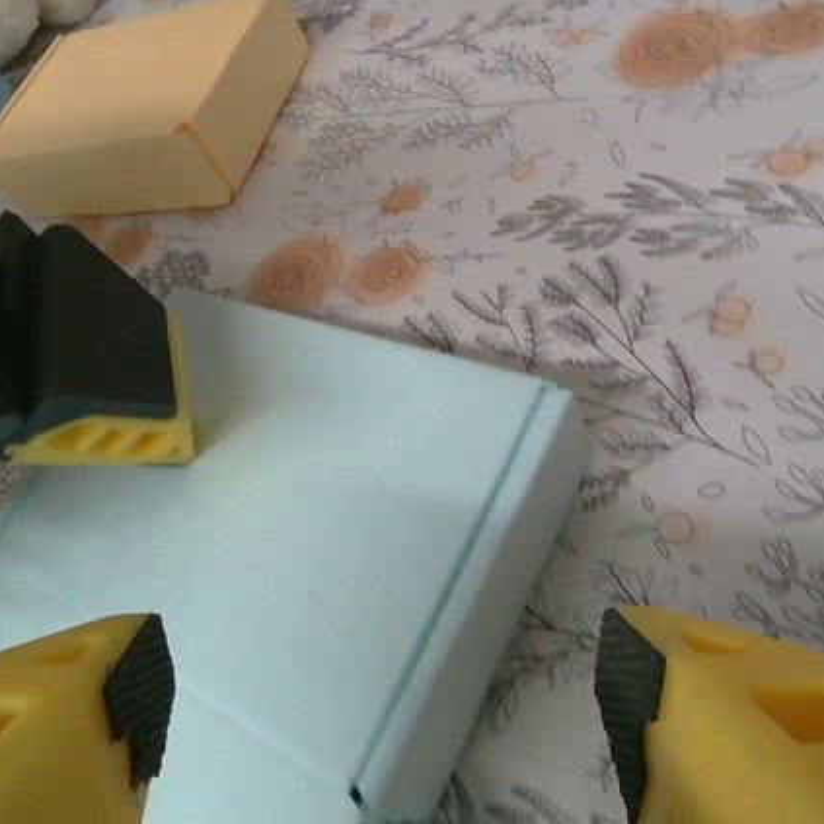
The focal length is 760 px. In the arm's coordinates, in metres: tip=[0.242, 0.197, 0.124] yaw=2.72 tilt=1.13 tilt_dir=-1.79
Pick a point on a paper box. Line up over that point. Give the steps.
Paper box: at (332, 554)
Going straight down, the gripper lands at: (569, 777)
Gap right in the image ≈ -0.041 m
Gap up in the image ≈ 0.044 m
Image right, in the arm's axes = (cos(yaw), sin(yaw)) = (cos(2.72), sin(2.72)) = (-0.912, 0.409)
Image up, in the arm's axes = (-sin(yaw), cos(yaw)) = (-0.409, -0.912)
Move = gap right · image right + gap up · image up = -0.041 · (-0.912, 0.409) + 0.044 · (-0.409, -0.912) = (0.019, -0.057) m
Goal = tip + move = (0.242, 0.197) + (0.019, -0.057) = (0.261, 0.140) m
Length of the move = √(0.019² + (-0.057)²) = 0.060 m
Lined up to begin with (within 0.02 m)? 0.060 ≥ 0.02, so no
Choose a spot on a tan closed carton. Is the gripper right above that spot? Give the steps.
Tan closed carton: at (147, 104)
Going straight down, the gripper lands at: (569, 777)
Gap right in the image ≈ -0.136 m
Gap up in the image ≈ 0.271 m
Image right, in the arm's axes = (cos(yaw), sin(yaw)) = (cos(2.72), sin(2.72)) = (-0.912, 0.409)
Image up, in the arm's axes = (-sin(yaw), cos(yaw)) = (-0.409, -0.912)
Move = gap right · image right + gap up · image up = -0.136 · (-0.912, 0.409) + 0.271 · (-0.409, -0.912) = (0.013, -0.303) m
Goal = tip + move = (0.242, 0.197) + (0.013, -0.303) = (0.255, -0.106) m
Length of the move = √(0.013² + (-0.303)²) = 0.303 m
Lined up (within 0.02 m)? 0.303 ≥ 0.02, so no
